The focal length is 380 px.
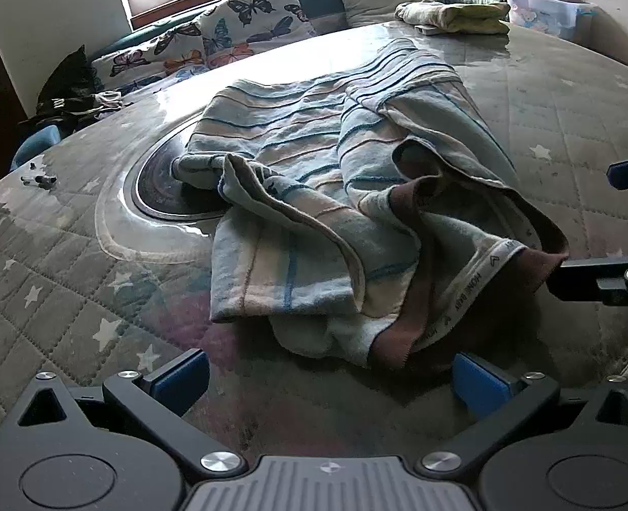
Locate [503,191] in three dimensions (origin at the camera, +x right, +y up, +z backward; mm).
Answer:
(98, 33, -176)

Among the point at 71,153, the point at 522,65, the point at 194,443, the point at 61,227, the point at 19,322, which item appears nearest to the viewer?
the point at 194,443

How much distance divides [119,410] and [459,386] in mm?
111

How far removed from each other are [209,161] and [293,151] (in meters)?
0.092

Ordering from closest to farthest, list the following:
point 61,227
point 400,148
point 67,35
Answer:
point 400,148
point 61,227
point 67,35

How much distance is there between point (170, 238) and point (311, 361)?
0.161 meters

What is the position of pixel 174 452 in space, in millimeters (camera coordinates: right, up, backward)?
(-29, -41, -67)

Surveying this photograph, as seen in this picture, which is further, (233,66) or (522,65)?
(233,66)

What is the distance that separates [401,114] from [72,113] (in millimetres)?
1675

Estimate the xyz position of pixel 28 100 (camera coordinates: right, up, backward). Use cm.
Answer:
(-171.9, 92.4, -162.5)

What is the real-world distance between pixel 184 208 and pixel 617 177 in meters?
0.320

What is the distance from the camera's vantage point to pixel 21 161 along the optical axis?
1150 millimetres

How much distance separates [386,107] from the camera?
25.8 cm

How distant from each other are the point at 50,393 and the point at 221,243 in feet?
0.479

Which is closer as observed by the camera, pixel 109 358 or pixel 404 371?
pixel 404 371

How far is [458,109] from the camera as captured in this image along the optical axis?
22.7 centimetres

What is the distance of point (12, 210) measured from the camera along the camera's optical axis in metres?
0.430

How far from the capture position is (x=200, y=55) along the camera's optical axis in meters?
1.697

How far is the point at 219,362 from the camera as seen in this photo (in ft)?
0.622

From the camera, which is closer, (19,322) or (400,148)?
(400,148)

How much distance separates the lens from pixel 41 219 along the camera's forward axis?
1.237ft

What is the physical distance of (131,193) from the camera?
0.351 metres

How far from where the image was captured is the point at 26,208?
1.368 ft
